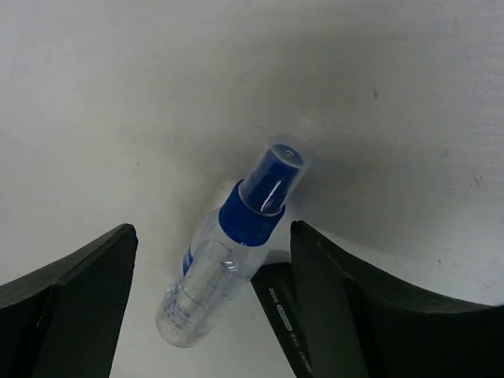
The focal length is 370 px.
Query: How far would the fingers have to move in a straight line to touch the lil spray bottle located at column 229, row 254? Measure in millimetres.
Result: 12 mm.
